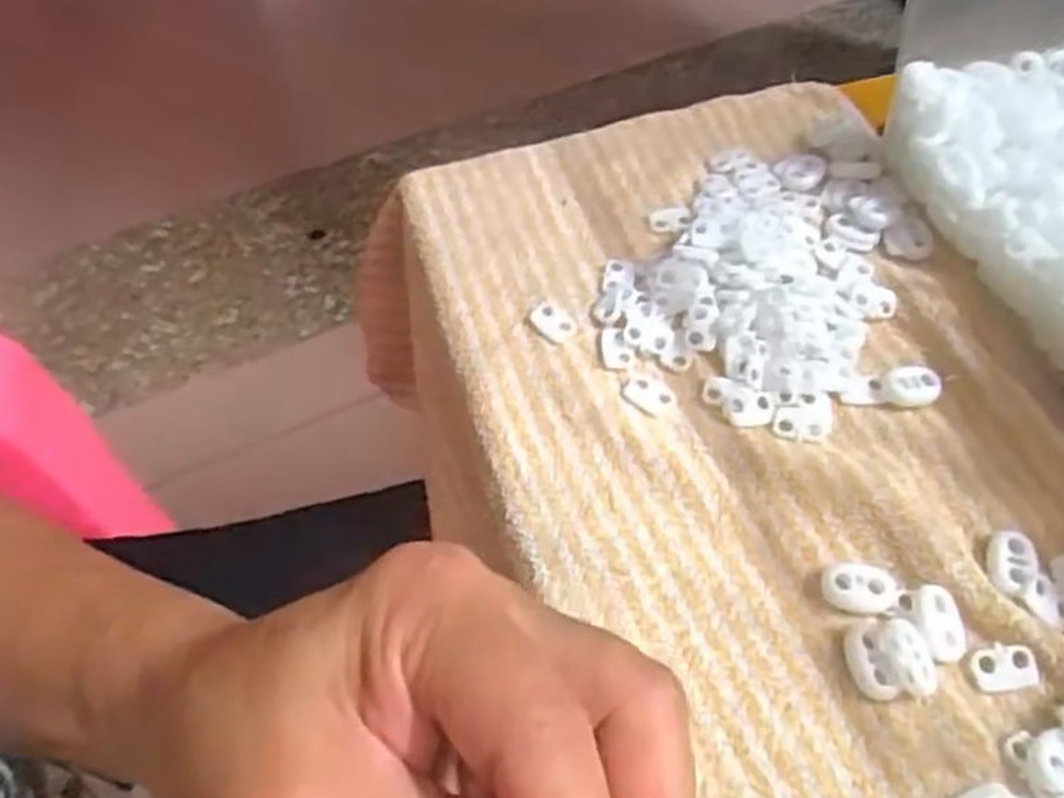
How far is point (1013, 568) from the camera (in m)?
0.291
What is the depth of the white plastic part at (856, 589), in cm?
28.9
